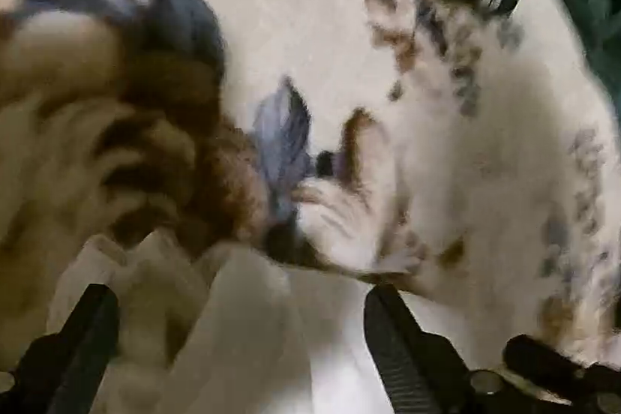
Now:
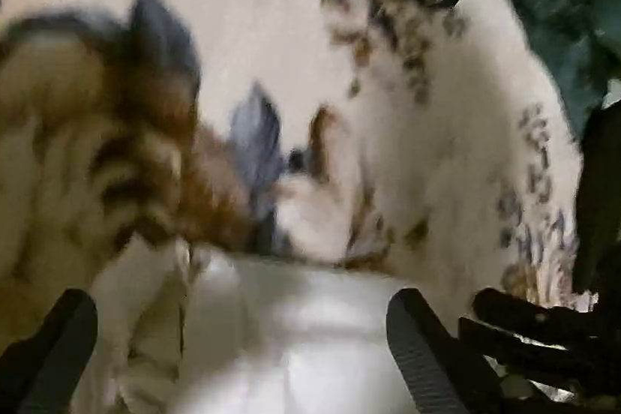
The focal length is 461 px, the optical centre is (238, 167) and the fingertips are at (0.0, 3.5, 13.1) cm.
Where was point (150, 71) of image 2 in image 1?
[169, 56]
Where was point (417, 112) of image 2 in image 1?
[463, 123]
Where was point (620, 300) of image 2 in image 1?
out of view
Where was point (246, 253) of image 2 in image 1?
[261, 256]
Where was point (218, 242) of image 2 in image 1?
[231, 241]
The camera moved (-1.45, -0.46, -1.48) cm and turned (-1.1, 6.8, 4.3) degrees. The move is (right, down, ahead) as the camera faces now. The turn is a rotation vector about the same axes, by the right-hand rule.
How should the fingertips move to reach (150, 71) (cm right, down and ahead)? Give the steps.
Same point in image 1: (169, 56)
Lens distortion: small
Without the rotation = (169, 56) rotated by (1.1, -6.8, -4.3) degrees = (103, 51)
Disparity in x = 103 − 150 = -47 px
Pixels from centre = 103 − 238 = -135 px
Depth = (focal length × move right − pixels from centre × move ahead) ÷ disparity = (461 × (-1.45) − (-135) × (-1.48)) ÷ (-47) = (-668.45 − 199.8) ÷ (-47) = -868.25 ÷ (-47) = 18.5 cm
Right of the camera ≈ -3.6 cm
Down from the camera ≈ -4.0 cm
From the fingertips = (right, down, depth) − fingertips = (-3.6, -4.0, 18.5) − (0.0, 3.5, 13.1) = (-3.6, -7.5, 5.4) cm
Between the fingers? no
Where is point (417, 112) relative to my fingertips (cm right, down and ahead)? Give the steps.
Same point in image 1: (463, 123)
Lens distortion: too large to triangulate
Estimated depth ≈ 29.3 cm
Right of the camera ≈ 12.1 cm
Down from the camera ≈ -3.8 cm
From the fingertips = (right, down, depth) − fingertips = (12.1, -3.8, 29.3) − (0.0, 3.5, 13.1) = (12.1, -7.3, 16.2) cm
Between the fingers? no
